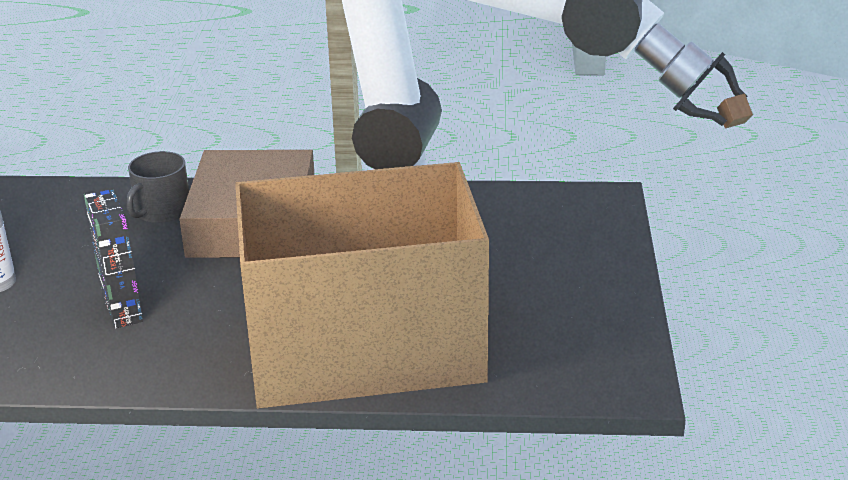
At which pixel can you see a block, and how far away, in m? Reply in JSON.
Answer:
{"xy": [735, 110], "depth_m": 1.732}

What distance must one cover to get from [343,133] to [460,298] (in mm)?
1610

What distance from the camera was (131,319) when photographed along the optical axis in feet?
5.83

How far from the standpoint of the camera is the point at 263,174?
1998 mm

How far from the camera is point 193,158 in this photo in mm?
3665

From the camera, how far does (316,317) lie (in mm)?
1563

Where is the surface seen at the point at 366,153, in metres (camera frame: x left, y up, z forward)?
(0.085, 0.127, 1.871)

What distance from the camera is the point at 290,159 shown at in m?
2.04

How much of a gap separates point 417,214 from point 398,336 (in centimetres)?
21.1

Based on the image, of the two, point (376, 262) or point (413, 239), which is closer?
point (376, 262)

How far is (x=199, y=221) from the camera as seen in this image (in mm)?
1891

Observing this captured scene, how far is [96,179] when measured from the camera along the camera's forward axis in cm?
213.6

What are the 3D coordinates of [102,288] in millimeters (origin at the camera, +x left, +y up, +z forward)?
(460, -69, 1819)

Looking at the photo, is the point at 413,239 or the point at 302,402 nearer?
the point at 302,402

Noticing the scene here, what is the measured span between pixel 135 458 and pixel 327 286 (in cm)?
120.9

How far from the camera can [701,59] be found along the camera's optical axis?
1728 millimetres

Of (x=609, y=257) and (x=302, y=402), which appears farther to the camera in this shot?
(x=609, y=257)

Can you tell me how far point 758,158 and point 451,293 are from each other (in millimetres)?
2245
